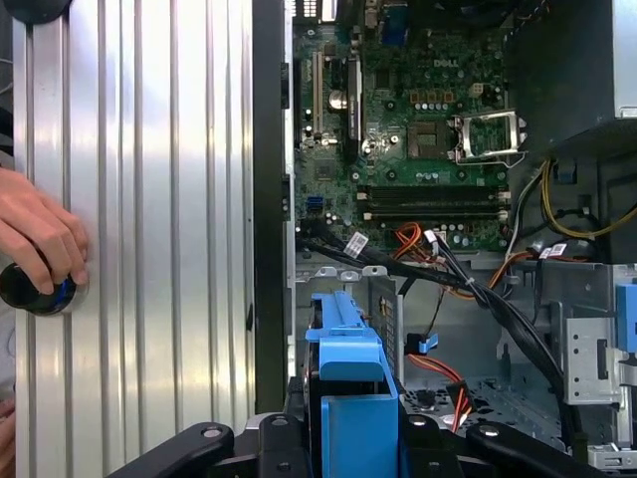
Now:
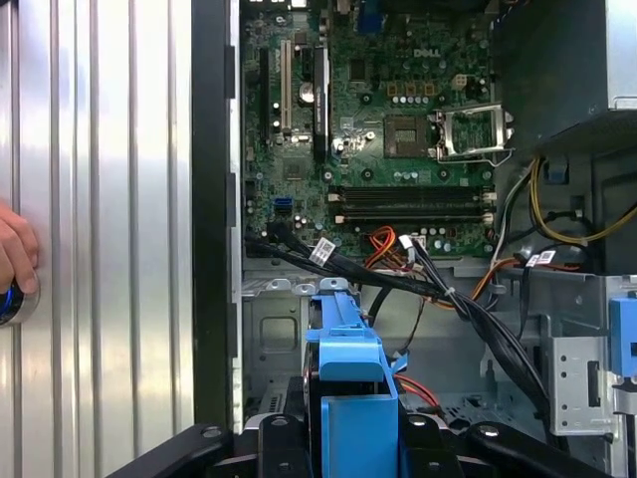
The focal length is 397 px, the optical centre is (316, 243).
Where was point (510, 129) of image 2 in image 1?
[523, 134]
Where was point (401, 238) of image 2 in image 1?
[426, 233]
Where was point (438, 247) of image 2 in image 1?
[457, 242]
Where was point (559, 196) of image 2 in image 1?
[568, 195]
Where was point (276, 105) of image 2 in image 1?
[308, 111]
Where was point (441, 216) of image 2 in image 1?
[460, 213]
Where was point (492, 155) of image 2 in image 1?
[506, 158]
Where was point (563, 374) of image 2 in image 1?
[576, 351]
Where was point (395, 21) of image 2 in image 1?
[417, 34]
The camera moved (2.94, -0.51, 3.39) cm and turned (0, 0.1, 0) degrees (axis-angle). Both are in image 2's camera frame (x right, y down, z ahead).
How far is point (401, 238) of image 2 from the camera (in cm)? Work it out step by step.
Same point in image 1: (426, 233)
Lens distortion: small
Corrected for the turn = (426, 233) rotated by (0, -0.1, 0) degrees = (425, 233)
Shift in x = 425 - 401 = 24 px
Pixels from centre = 425 - 316 = 109 px
Depth = (focal length · move right - pixels from centre · move ahead) / shift = (397 · 2.94 - 109 · 3.39) / 24 = (1167.18 - 369.51) / 24 = 797.67 / 24 = 33.2 cm
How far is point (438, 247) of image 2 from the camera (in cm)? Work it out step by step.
Same point in image 1: (457, 242)
Lens distortion: small
Corrected for the turn = (457, 242) rotated by (0, -0.1, 0) degrees = (456, 242)
Shift in x = 456 - 438 = 18 px
Pixels from centre = 456 - 316 = 140 px
Depth = (focal length · move right - pixels from centre · move ahead) / shift = (397 · 2.94 - 140 · 3.39) / 18 = (1167.18 - 474.6) / 18 = 692.58 / 18 = 38.5 cm
